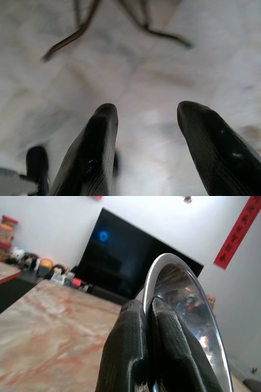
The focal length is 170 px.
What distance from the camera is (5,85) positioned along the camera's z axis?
2.463ft

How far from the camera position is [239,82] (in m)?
0.728

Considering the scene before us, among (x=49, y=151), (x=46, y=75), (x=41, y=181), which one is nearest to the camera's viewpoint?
(x=41, y=181)

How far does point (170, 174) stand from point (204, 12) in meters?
0.735

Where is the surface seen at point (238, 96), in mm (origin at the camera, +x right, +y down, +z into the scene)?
(477, -6, 722)

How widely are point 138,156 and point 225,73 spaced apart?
52.7 centimetres

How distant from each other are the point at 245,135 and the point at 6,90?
3.478 ft

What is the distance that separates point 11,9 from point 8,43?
0.571 feet

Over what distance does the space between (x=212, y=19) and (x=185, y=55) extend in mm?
222

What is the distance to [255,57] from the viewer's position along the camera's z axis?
0.737m

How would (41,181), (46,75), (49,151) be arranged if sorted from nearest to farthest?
(41,181) < (49,151) < (46,75)

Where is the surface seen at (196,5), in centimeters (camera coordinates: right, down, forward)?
(31.5, -43.7, 77.8)

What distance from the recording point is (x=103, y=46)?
0.746 metres

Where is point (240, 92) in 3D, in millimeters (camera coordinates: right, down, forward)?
(485, -24, 724)

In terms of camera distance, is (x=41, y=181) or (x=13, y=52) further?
(x=13, y=52)

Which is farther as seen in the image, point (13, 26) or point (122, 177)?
point (13, 26)

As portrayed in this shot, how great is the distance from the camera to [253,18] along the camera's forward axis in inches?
29.87

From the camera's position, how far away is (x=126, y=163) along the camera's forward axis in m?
0.605

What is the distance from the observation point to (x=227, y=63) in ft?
2.421

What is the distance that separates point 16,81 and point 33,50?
163 mm

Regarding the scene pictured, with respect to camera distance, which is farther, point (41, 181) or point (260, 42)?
point (260, 42)

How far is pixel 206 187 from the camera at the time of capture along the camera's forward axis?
8.3 cm

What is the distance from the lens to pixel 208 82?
2.396 feet
